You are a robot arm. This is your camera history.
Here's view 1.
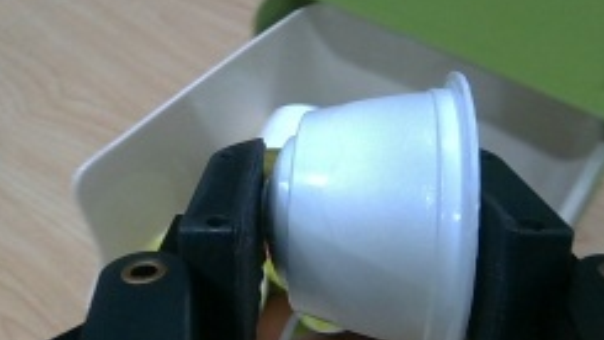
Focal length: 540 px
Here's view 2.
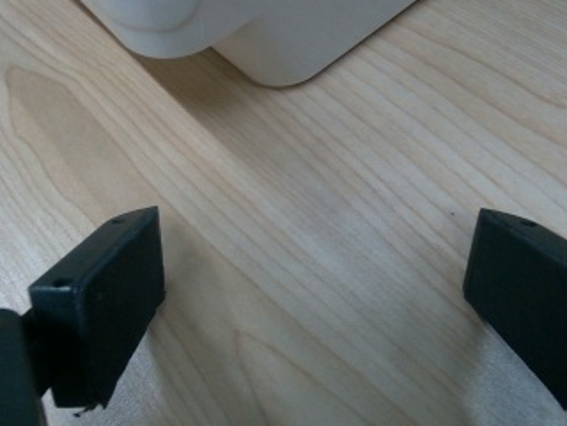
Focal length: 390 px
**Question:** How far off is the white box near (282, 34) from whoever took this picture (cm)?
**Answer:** It's roughly 10.5 centimetres from the lens.

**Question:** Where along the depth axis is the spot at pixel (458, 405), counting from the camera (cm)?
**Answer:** That's 8.9 centimetres.

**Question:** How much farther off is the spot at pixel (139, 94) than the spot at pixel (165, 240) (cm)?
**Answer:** Roughly 2.5 centimetres farther from the camera.

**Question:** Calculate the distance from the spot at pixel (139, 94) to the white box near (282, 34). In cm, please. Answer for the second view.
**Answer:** 5.7 centimetres

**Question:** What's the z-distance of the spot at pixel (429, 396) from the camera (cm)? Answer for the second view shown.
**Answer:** 9.0 centimetres, roughly.

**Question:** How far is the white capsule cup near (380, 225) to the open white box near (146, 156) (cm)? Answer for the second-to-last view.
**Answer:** approx 13.7 centimetres

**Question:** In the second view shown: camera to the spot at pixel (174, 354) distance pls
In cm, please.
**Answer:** Looks like 9.3 centimetres.

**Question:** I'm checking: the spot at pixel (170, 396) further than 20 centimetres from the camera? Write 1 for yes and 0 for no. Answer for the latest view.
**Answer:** 0

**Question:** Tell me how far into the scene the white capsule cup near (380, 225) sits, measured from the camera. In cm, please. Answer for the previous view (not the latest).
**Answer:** 8.1 centimetres from the camera.

